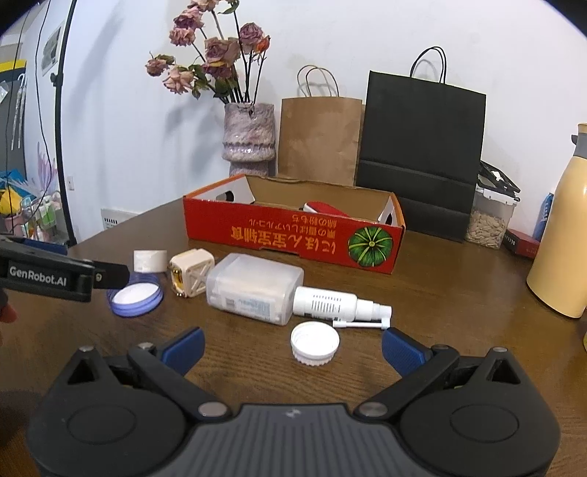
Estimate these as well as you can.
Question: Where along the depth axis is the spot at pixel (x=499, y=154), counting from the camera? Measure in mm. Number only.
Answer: 479

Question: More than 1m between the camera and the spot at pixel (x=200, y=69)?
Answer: No.

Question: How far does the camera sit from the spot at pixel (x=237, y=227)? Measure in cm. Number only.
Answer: 38.7

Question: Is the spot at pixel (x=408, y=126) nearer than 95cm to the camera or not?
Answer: Yes.

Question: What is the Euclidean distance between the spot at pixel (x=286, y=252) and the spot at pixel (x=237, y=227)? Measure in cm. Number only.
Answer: 8.1

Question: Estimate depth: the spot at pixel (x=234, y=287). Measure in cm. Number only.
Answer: 24.8

